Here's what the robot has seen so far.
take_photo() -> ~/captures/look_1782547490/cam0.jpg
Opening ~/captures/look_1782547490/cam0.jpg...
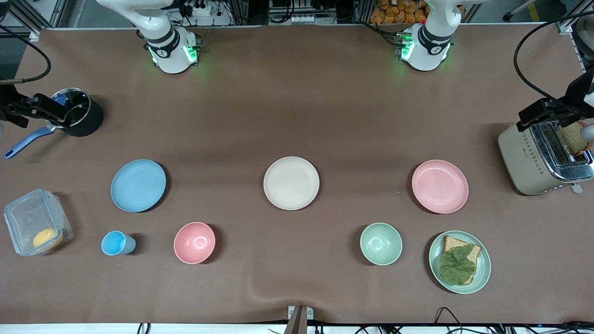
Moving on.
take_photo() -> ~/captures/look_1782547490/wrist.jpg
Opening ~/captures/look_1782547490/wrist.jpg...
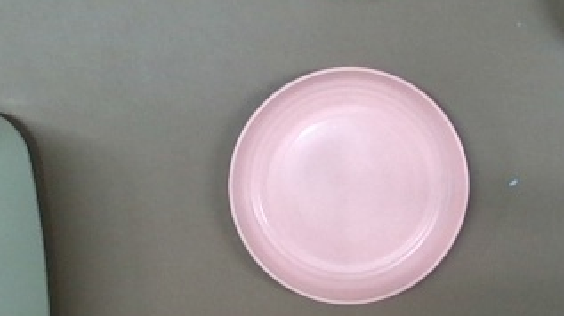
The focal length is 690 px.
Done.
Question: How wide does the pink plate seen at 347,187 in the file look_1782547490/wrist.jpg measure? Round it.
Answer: Best guess: 20 cm.

